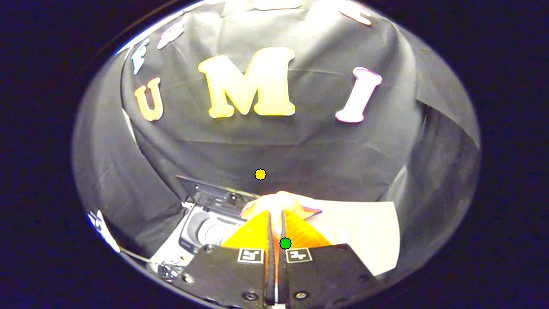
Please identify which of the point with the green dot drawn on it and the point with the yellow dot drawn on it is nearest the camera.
point with the green dot drawn on it
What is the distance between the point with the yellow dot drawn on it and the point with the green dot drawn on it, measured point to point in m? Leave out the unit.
0.694
